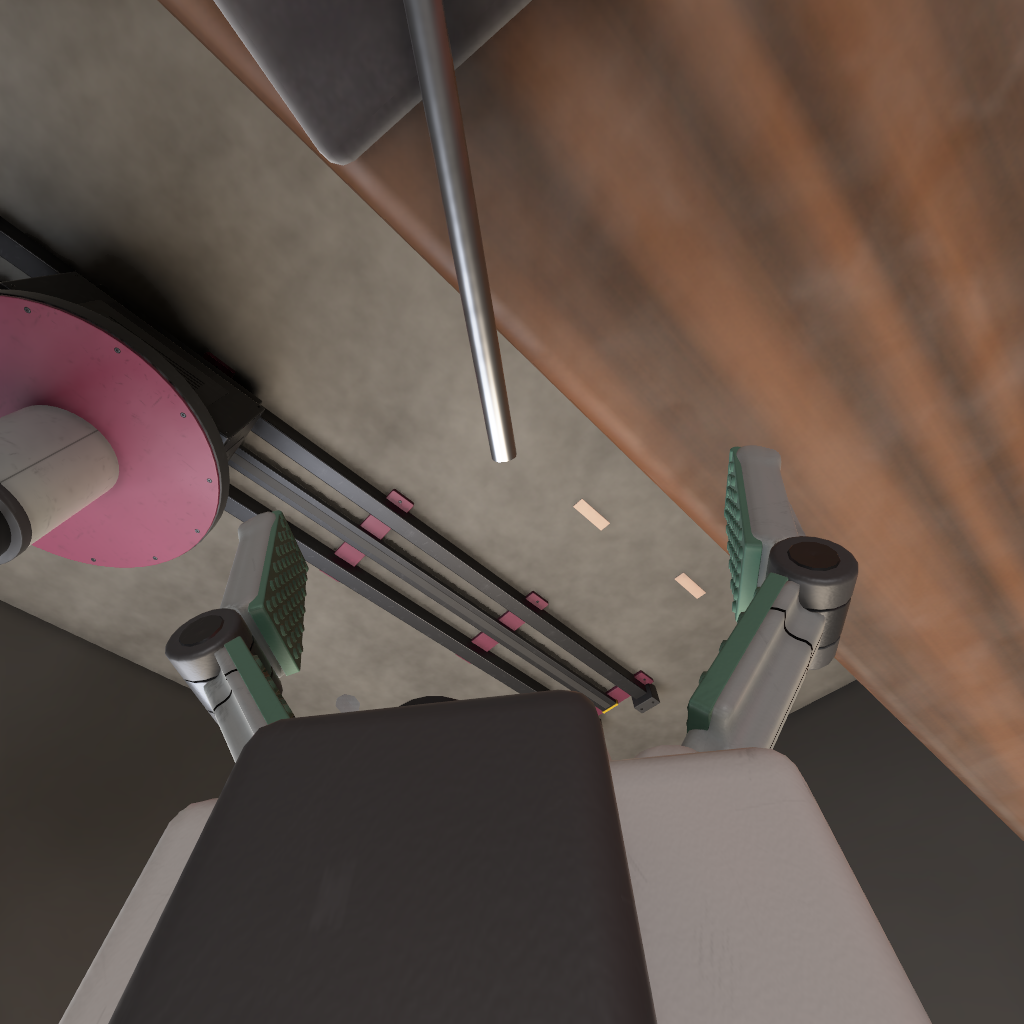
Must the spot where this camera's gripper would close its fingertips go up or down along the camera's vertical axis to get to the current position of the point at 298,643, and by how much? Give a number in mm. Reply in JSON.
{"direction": "down", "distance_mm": 36}

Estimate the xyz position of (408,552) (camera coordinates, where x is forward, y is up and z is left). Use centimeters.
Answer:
(121.9, -10.1, 25.7)

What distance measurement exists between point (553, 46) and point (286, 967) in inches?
8.33

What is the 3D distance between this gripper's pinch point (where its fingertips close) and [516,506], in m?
0.99

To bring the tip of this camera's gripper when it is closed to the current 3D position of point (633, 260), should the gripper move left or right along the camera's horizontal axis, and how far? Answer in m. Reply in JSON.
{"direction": "right", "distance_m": 0.048}

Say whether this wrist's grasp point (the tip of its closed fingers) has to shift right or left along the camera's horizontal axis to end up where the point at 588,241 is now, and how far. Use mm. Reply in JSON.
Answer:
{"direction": "right", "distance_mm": 30}

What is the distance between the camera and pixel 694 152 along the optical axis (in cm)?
16.5

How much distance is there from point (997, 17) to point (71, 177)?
1171mm

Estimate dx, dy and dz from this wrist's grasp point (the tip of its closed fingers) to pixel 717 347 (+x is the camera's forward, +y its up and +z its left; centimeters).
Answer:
(4.1, 6.7, -8.6)

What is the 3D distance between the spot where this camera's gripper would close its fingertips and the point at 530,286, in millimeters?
91

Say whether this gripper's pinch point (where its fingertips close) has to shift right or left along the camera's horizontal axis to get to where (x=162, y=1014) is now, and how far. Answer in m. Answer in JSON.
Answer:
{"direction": "left", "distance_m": 0.017}

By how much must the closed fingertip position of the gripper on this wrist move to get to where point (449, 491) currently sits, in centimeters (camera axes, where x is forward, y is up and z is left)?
(96.9, 4.7, 14.1)

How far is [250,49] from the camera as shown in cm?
14.2

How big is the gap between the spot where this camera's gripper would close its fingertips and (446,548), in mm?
1024

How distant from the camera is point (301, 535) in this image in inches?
45.90

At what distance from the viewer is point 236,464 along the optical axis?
1.06 metres

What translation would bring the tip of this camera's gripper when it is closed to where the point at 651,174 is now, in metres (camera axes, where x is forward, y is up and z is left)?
(0.010, 0.116, -0.050)

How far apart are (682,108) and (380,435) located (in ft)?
3.14

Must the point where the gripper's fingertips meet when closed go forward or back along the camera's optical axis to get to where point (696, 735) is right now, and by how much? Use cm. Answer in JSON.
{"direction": "back", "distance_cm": 7.9}

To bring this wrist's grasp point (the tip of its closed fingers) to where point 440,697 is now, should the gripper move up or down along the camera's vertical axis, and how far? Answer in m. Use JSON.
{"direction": "down", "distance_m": 0.018}
